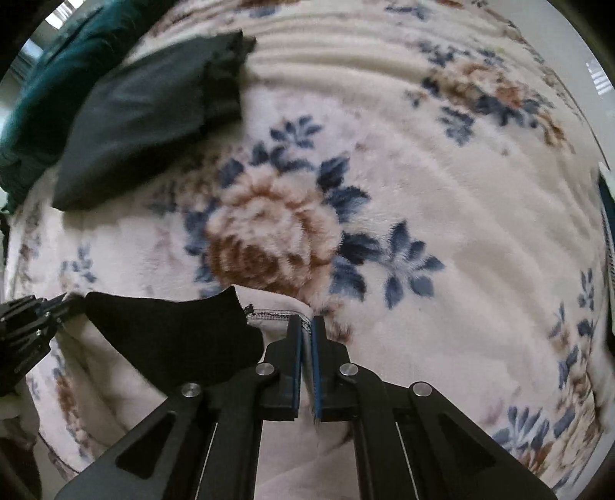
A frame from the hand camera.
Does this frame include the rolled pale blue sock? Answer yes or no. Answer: no
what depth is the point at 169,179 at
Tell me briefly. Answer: Close to 19.9 cm.
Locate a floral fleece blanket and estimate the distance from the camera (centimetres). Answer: 442,173, 16.2 cm
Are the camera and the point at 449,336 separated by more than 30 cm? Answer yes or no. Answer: no
